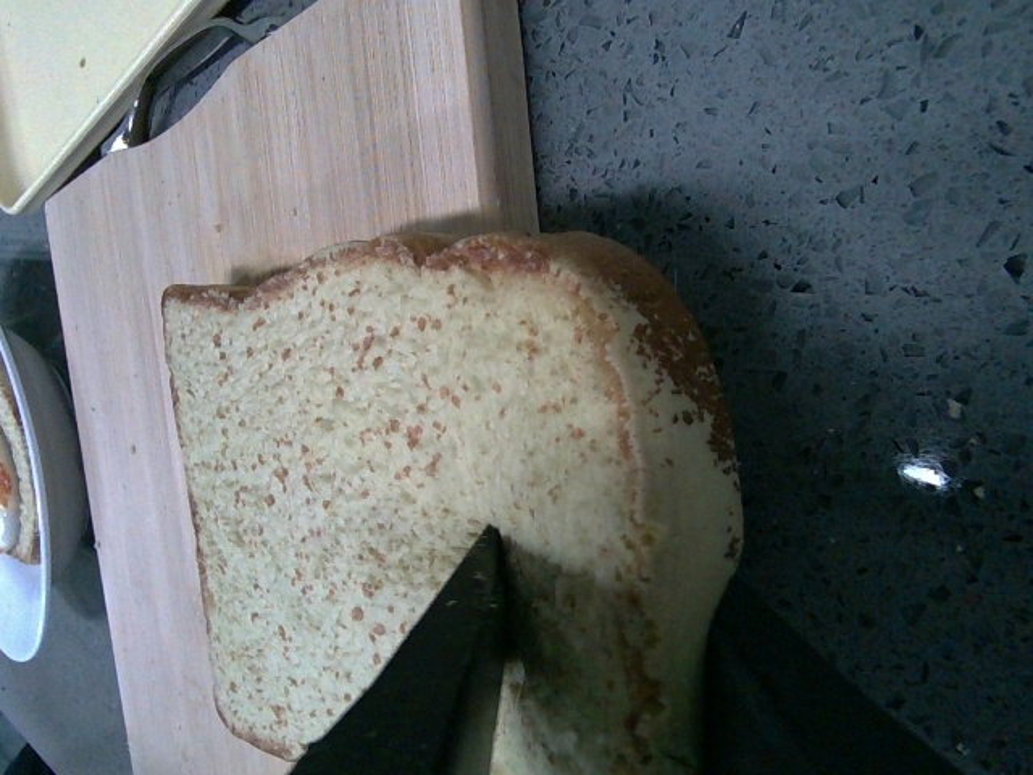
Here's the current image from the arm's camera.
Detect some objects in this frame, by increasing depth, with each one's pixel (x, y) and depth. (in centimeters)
1. wooden cutting board: [355, 118]; 13.0 cm
2. metal utensil: [212, 39]; 18.9 cm
3. cream plastic tray: [70, 71]; 26.1 cm
4. white bowl: [42, 401]; 27.6 cm

